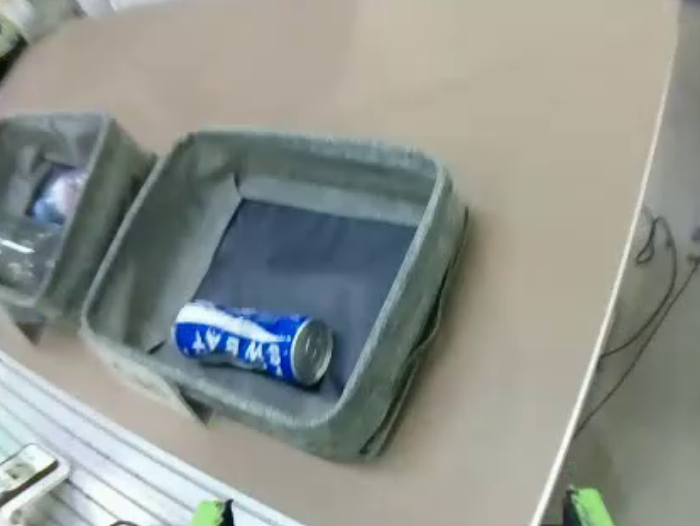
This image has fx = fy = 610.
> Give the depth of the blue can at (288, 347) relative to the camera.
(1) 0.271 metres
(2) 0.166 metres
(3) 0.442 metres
3
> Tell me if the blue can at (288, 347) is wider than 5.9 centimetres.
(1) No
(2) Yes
1
